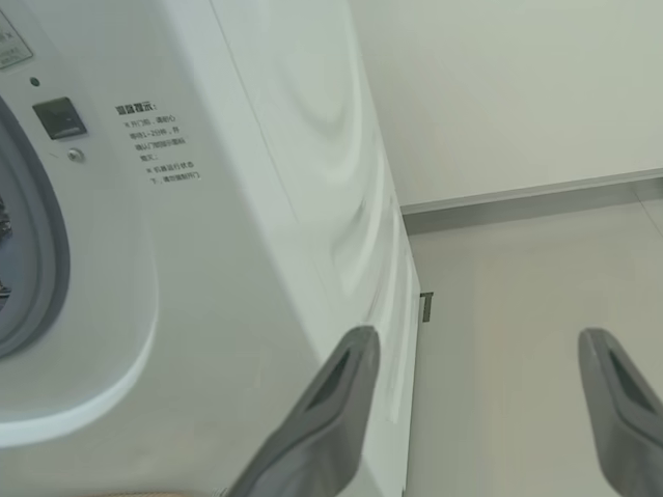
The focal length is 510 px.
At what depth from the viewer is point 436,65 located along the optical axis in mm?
838

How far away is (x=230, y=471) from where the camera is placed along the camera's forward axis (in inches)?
18.45

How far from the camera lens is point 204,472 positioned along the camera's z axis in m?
0.473

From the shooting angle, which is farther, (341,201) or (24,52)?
(341,201)

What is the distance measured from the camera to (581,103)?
0.823 meters

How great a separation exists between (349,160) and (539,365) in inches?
14.78

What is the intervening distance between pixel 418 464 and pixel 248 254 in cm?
37.8

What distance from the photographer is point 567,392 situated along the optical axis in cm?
59.2

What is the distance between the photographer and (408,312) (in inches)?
28.06

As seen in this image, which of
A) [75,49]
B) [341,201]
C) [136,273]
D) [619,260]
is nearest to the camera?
[75,49]

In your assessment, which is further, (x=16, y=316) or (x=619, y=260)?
(x=619, y=260)

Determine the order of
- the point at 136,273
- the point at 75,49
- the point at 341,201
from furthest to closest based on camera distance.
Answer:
the point at 341,201 > the point at 136,273 > the point at 75,49

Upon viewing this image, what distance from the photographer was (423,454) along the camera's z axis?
0.589 meters

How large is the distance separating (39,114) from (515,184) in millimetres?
764

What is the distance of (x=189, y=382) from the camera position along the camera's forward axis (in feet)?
1.346

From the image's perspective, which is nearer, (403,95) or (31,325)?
(31,325)

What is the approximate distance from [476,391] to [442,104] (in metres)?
0.487

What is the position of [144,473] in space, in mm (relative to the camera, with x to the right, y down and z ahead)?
(-164, 201, 485)

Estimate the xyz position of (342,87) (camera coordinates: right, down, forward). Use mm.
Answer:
(14, -169, 563)

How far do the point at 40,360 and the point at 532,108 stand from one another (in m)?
0.762

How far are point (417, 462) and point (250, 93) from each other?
448mm

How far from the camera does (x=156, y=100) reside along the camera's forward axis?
0.980 ft

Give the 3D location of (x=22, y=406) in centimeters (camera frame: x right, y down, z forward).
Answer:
(-25.5, 13.4, 48.2)
